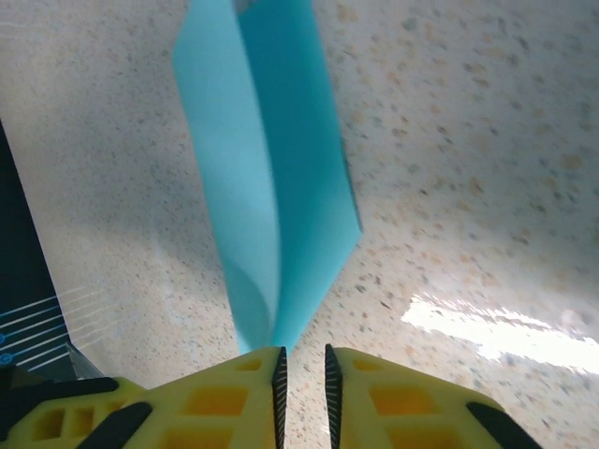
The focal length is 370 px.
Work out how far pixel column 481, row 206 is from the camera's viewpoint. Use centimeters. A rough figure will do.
Approximately 11 cm.
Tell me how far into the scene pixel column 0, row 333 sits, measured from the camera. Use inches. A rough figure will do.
The depth is 23 in.
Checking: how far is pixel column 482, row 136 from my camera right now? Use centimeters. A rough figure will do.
Looks like 10 cm.
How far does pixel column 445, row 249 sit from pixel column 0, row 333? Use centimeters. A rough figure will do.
Around 74 cm.
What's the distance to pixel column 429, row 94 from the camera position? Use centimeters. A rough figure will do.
It's 11 cm away.
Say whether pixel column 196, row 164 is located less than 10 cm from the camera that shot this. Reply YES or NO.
NO
